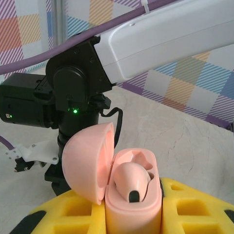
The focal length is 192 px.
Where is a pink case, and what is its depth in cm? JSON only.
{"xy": [132, 210], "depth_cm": 5.9}
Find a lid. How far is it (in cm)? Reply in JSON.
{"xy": [87, 163], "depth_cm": 6.0}
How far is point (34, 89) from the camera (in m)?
0.231
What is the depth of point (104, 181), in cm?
6.9
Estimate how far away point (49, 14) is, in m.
0.687
